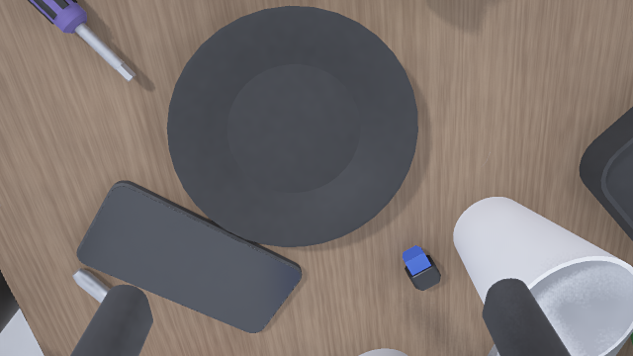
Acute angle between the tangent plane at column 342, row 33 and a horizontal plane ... 30°
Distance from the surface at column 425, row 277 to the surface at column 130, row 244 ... 9 inches
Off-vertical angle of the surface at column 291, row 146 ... 90°
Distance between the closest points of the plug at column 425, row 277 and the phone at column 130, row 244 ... 3 inches
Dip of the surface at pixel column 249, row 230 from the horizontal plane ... 29°
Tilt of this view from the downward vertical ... 24°
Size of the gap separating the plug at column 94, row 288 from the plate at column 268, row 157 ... 4 inches
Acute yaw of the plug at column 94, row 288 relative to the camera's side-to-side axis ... 55°
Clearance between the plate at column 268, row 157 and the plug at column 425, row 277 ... 2 inches
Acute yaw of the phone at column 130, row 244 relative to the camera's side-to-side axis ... 34°
